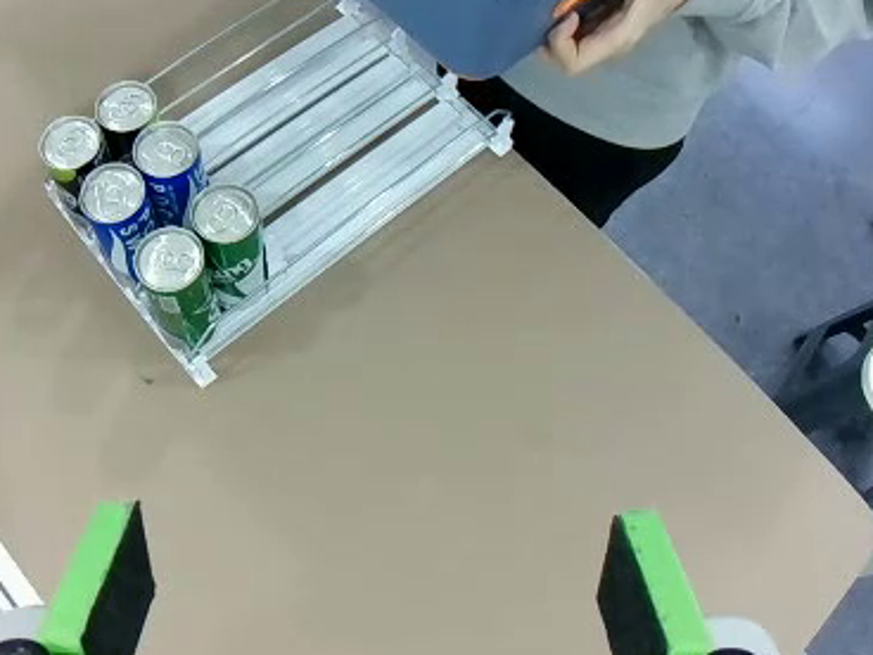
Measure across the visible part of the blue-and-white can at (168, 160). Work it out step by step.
True size ≈ 7.7 cm
Endpoints: (156, 124), (186, 214)
Apparent size = sqrt((186 - 156)^2 + (214 - 124)^2) = 95 px
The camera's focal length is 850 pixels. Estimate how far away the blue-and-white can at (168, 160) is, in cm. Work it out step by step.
Depth = focal length * true size / apparent size = 850 * 7.7 / 95 = 68.9 cm
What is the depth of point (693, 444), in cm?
71.2
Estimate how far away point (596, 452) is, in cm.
70.6
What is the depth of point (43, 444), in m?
0.689
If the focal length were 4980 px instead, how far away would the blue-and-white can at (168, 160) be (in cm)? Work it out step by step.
Depth = focal length * true size / apparent size = 4980 * 7.7 / 95 = 403.6 cm
